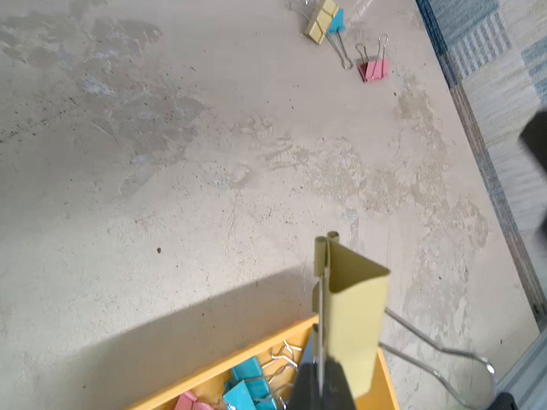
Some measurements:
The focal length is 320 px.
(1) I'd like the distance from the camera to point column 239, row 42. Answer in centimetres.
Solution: Depth: 38.2 cm.
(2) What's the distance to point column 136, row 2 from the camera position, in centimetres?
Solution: Around 34.4 cm.
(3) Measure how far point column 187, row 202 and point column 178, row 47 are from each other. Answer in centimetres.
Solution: Around 15.7 cm, point to point.
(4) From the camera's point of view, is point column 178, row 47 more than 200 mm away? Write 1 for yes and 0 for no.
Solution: 1
